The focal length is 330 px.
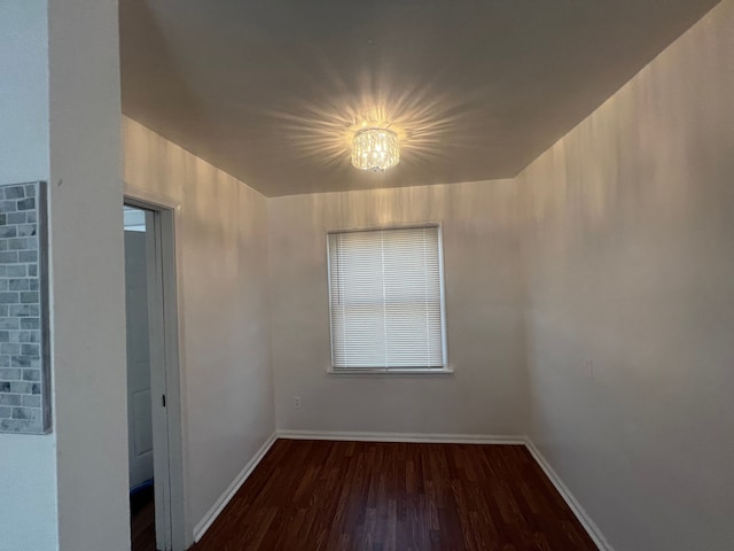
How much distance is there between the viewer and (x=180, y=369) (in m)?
1.97

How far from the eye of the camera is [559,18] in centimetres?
114

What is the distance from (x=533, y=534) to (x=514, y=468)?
68 cm

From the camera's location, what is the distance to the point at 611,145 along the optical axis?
169cm

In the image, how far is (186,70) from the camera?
1.31 metres

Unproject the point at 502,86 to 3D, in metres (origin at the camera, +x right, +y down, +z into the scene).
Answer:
(0.64, -0.89, 1.53)

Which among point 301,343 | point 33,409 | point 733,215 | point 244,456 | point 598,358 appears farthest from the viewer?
point 301,343

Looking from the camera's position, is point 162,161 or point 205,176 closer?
point 162,161

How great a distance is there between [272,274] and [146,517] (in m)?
2.08

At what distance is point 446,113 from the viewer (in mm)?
1761

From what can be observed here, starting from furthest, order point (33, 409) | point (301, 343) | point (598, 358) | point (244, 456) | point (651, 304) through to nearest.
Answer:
point (301, 343) > point (244, 456) > point (598, 358) > point (651, 304) > point (33, 409)

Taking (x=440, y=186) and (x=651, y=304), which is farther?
(x=440, y=186)

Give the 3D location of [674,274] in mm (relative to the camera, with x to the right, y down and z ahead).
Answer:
(1243, -2, 1317)

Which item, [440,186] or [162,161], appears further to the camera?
[440,186]

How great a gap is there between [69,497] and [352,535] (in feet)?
6.14

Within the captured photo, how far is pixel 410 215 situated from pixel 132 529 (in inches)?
125

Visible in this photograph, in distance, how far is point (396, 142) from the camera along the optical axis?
1.90 m

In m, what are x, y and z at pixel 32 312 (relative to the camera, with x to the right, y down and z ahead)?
(-0.64, 0.07, 0.63)

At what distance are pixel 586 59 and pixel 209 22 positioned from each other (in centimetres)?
147

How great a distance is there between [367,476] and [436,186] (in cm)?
259

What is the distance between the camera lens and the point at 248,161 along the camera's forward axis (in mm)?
2338

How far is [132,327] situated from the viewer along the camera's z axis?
2.51 m

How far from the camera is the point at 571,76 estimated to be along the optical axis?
149cm
